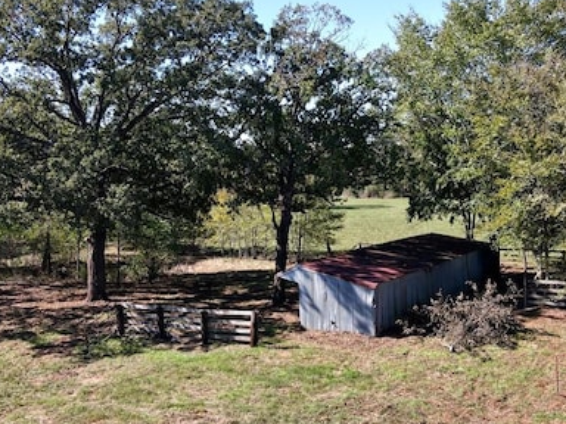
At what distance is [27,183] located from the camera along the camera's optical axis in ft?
64.7

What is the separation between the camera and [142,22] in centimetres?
1996

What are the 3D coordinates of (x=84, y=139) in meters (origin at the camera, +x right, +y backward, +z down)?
(-6.48, -19.60, -2.39)

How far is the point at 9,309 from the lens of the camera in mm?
22195

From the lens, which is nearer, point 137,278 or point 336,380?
point 336,380

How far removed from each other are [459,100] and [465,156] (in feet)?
14.6

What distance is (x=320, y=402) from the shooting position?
12.3 metres

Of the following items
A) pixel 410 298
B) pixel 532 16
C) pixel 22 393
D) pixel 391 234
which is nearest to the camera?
pixel 22 393

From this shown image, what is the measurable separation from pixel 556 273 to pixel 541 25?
11.8 metres

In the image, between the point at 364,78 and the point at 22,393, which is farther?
the point at 364,78

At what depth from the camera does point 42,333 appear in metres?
18.6

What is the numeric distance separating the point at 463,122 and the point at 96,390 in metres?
19.2

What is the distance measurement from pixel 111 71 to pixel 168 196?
5.27 metres

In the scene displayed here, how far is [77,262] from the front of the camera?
2955 cm

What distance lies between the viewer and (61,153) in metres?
19.7

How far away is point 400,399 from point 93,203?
1175cm

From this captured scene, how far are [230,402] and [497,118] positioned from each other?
14.6 meters

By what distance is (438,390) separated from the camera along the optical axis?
12.8 m

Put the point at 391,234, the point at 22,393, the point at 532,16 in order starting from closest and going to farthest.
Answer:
the point at 22,393 → the point at 532,16 → the point at 391,234

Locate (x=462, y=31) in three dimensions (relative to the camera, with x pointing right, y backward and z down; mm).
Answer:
(8842, -28585, -8902)

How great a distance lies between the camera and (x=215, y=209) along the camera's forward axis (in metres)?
34.0

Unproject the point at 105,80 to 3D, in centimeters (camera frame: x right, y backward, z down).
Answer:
(-576, -1945, -429)
